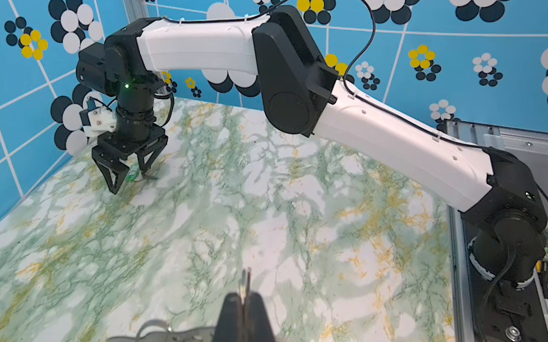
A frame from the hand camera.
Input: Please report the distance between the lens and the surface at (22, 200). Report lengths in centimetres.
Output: Approx. 64.4 cm.
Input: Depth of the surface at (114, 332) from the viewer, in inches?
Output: Approx. 17.6 in.
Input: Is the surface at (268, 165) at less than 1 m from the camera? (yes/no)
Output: Yes.
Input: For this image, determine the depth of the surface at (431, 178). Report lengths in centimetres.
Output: Approx. 37.8 cm.
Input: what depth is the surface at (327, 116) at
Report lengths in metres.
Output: Approx. 0.368 m.
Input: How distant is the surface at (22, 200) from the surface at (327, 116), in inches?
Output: Approx. 24.7 in.
